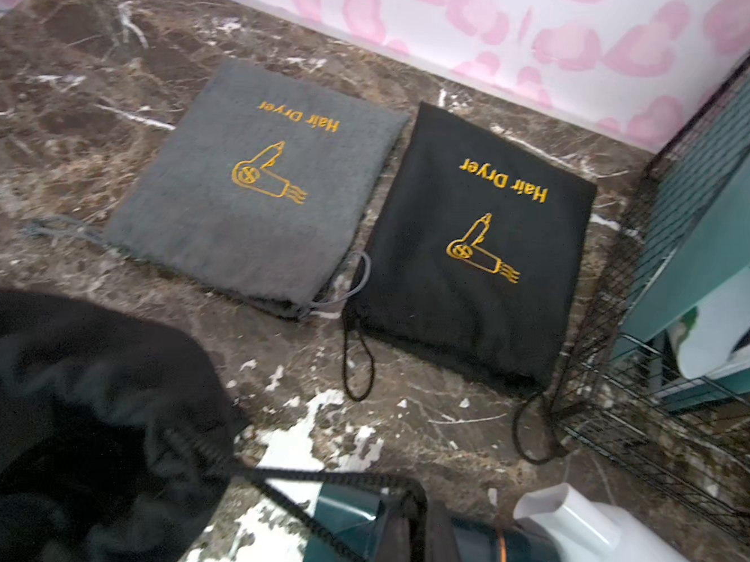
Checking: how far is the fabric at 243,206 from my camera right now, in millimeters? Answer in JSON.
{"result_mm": 353}
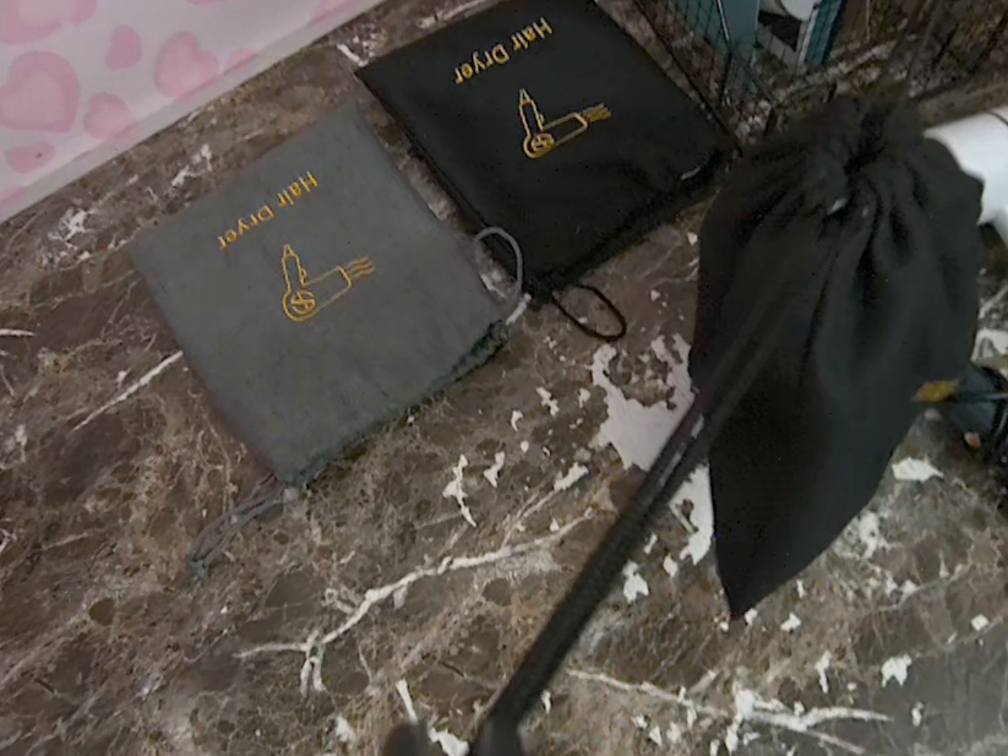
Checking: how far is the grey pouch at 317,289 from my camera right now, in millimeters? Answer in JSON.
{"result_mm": 600}
